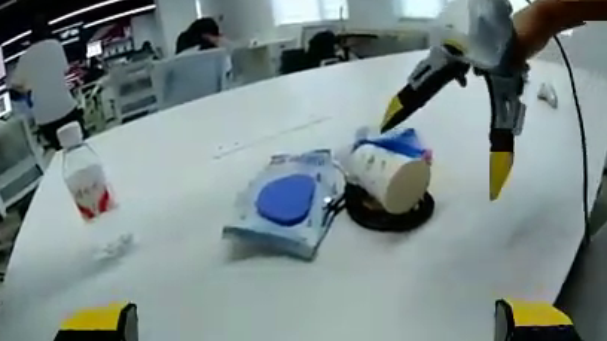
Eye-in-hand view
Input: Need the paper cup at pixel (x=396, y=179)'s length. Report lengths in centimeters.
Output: 9.6 centimeters
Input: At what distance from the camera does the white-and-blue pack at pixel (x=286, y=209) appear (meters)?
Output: 0.394 meters
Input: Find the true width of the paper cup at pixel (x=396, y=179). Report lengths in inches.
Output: 2.3 inches
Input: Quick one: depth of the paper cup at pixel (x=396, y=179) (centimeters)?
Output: 32.5 centimeters
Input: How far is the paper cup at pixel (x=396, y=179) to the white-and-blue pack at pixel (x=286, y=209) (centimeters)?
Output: 14.4 centimeters
